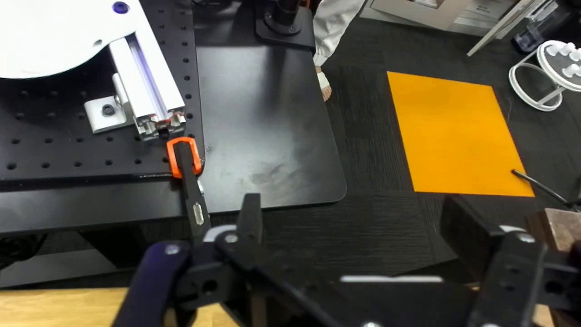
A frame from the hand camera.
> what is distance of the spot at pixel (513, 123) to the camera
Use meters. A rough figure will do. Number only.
1.58
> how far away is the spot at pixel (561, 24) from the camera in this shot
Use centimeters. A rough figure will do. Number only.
167
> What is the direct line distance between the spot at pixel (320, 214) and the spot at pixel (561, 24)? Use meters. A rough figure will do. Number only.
1.63
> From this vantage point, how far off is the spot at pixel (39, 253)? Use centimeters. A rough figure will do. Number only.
86
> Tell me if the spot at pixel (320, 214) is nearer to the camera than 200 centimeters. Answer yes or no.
Yes
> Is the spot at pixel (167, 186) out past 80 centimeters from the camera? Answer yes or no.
No
